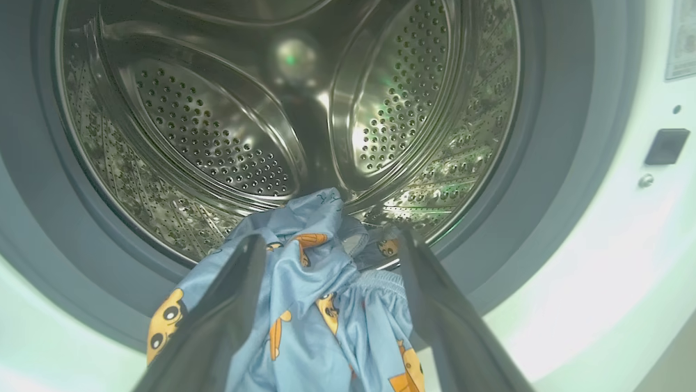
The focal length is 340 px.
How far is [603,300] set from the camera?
236mm

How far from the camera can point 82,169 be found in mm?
209

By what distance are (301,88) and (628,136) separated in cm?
39.1

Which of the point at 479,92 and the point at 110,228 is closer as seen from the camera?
the point at 110,228

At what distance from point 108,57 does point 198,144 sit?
0.156 m

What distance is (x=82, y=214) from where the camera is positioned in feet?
0.636

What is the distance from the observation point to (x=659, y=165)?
20.8 centimetres

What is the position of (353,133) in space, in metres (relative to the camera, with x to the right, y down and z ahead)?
(0.007, -0.099, 0.546)

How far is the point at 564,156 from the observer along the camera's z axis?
20.1 cm

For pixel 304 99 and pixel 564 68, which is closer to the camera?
pixel 564 68

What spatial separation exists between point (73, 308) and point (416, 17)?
50.8 cm

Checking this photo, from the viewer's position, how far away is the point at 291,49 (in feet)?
1.522

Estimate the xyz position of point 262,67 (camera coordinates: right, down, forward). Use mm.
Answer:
(-119, -177, 469)

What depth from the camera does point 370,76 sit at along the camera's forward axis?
0.511 metres

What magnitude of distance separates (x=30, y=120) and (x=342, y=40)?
390 millimetres

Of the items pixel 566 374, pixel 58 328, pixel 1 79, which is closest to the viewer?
pixel 1 79

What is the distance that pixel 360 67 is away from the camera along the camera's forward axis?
19.66 inches
